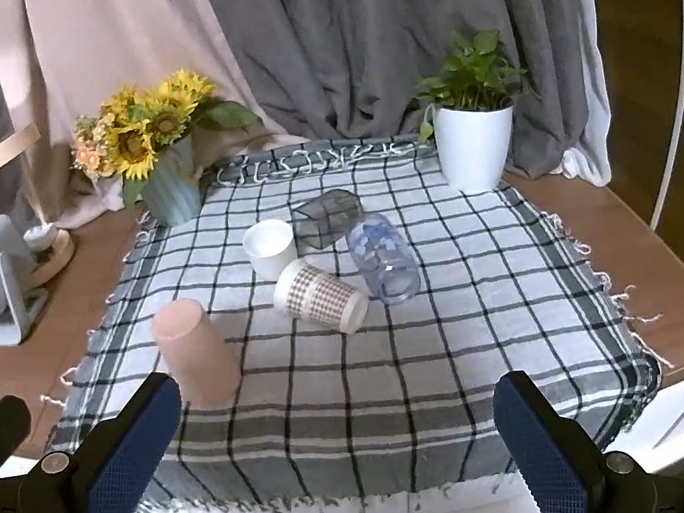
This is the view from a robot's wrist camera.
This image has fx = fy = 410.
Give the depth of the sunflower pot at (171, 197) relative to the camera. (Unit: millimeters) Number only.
698
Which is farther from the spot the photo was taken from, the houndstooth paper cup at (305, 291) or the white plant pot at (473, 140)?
white plant pot
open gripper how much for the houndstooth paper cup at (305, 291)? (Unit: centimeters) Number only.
5.5
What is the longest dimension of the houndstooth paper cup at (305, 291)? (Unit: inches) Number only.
4.2
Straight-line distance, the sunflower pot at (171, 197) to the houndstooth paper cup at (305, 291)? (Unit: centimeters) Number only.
38.5
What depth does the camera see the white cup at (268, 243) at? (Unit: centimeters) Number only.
53.3
